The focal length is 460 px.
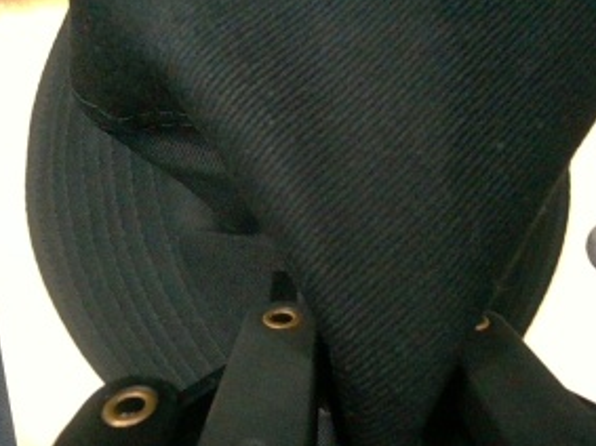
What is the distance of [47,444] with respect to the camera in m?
0.36

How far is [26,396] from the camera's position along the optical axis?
36.6 cm

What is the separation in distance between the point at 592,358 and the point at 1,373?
0.50 meters

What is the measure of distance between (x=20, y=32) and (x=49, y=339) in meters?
0.28

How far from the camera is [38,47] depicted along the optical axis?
42.3cm

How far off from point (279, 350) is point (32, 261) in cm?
38.6

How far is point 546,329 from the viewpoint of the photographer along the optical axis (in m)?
0.37

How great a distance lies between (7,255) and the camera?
0.39 metres

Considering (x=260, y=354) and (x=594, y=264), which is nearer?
(x=260, y=354)

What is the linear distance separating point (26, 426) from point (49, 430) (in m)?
0.02

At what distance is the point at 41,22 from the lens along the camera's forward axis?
0.43 meters

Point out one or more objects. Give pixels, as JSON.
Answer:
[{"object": "hat", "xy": [405, 165]}, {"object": "stitched brim", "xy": [131, 268]}]

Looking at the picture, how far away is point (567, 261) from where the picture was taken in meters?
0.38

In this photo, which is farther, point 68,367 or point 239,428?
point 68,367

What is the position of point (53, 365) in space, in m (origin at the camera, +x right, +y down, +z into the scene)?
(-0.198, 0.115, 0.370)

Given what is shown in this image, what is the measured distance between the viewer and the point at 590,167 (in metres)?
0.40

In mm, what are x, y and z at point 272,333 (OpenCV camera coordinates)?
(-4, 18, 76)
